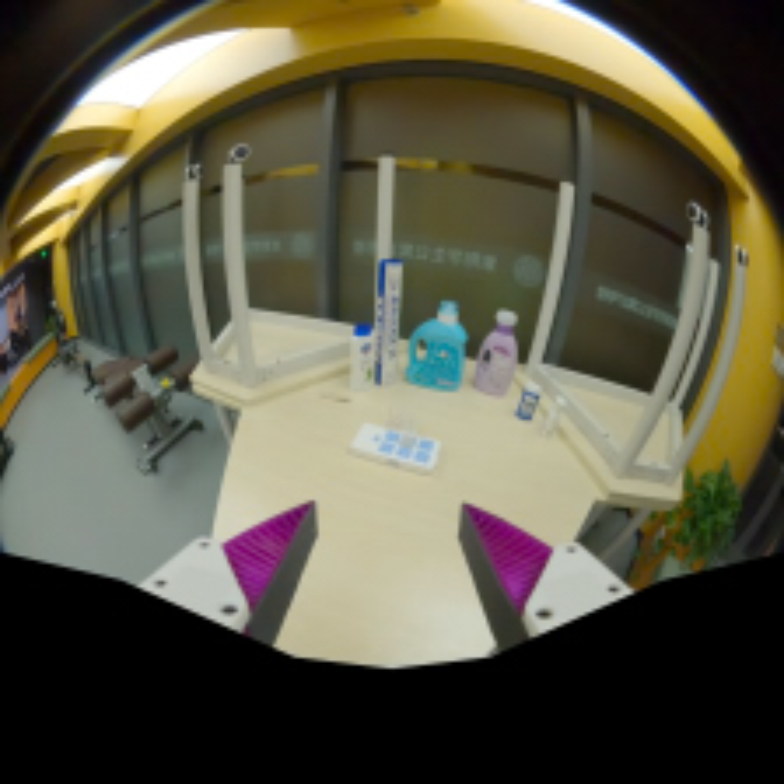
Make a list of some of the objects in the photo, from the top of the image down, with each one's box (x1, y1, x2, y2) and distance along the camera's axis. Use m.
- blue detergent bottle: [406, 301, 469, 392], 0.932 m
- purple bottle: [476, 312, 518, 396], 0.904 m
- small white bottle: [350, 322, 374, 392], 0.866 m
- brown exercise bench: [102, 350, 203, 476], 1.082 m
- small white bottle: [514, 382, 542, 420], 0.828 m
- small white bottle: [542, 396, 567, 438], 0.754 m
- white pill organizer: [350, 424, 441, 472], 0.725 m

